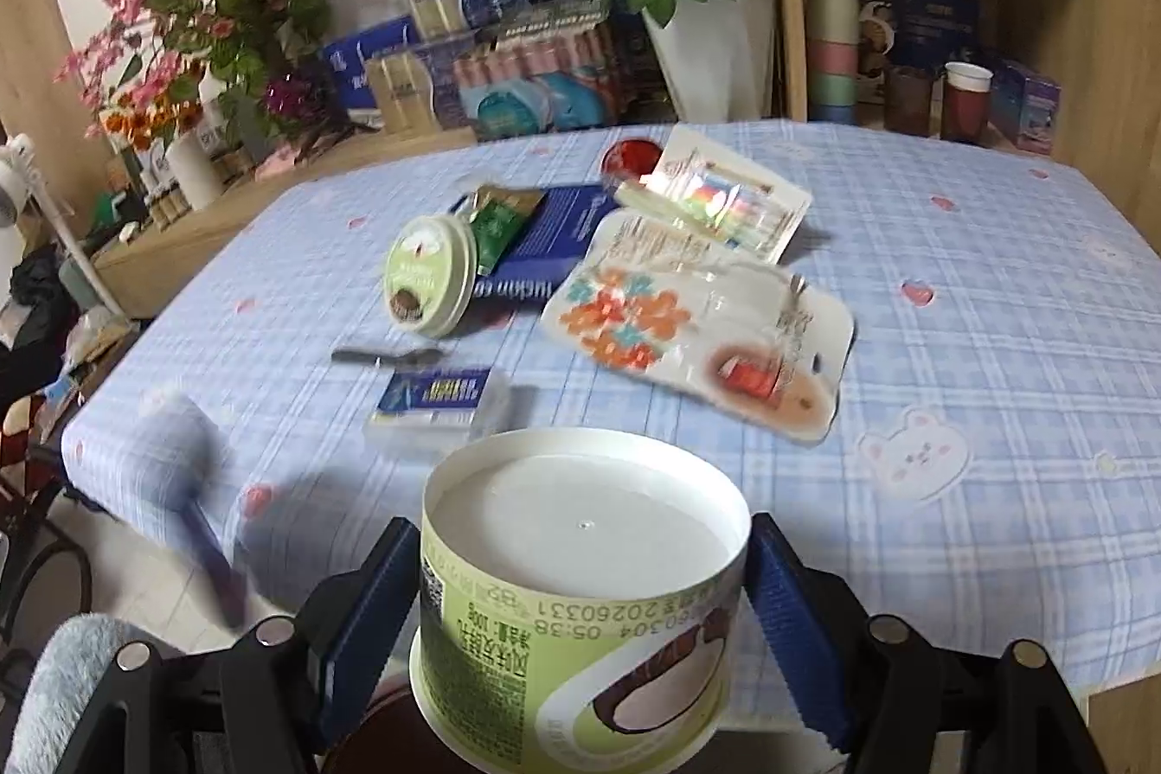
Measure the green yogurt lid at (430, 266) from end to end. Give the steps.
Physical size ≈ 8.1 cm
Edges: (417, 332), (441, 214)
Size in pixels = sqrt((441 - 417)^2 + (332 - 214)^2) = 120 px
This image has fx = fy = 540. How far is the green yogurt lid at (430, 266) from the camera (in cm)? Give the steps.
Distance = focal length * physical size / size in pixels = 540 * 8.1 / 120 = 36.5 cm
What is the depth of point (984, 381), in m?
0.250
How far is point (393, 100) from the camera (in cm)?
81.2
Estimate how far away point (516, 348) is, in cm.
34.1
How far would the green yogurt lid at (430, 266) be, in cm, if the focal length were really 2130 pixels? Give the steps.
Distance = focal length * physical size / size in pixels = 2130 * 8.1 / 120 = 143.8 cm
